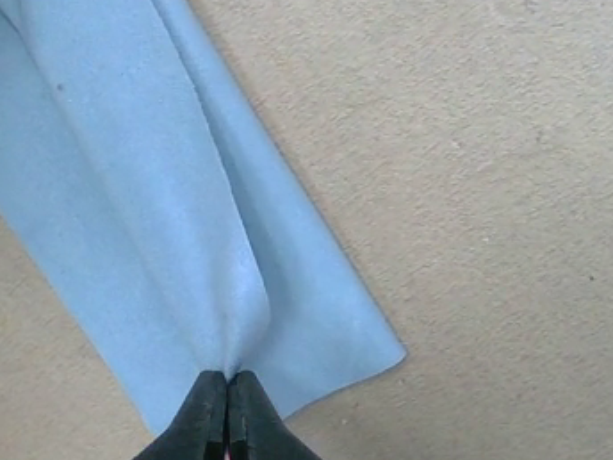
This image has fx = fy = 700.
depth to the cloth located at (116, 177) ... 0.149 meters
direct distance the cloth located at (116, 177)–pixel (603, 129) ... 0.099 meters
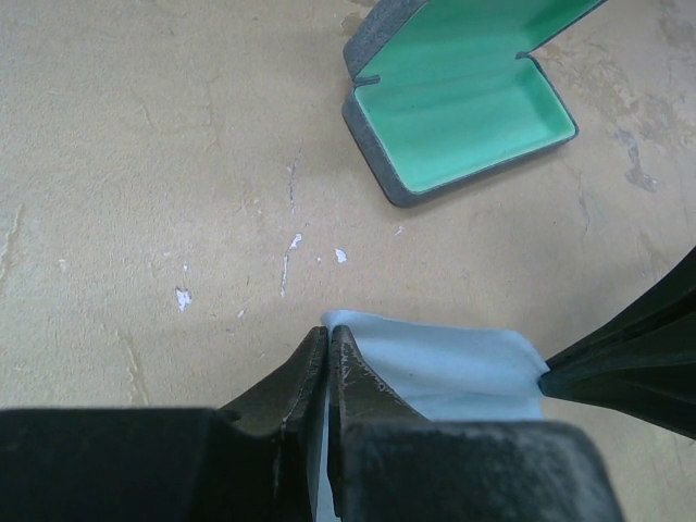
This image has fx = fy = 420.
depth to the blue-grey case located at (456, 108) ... 0.262 meters
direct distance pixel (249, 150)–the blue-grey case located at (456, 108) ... 0.137 meters
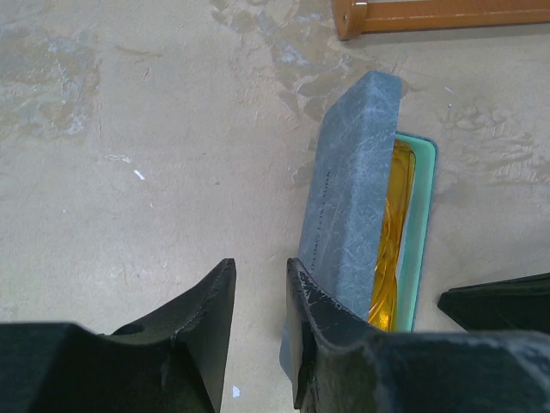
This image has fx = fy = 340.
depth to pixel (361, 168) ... 0.150 meters
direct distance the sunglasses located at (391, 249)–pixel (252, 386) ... 0.128 meters
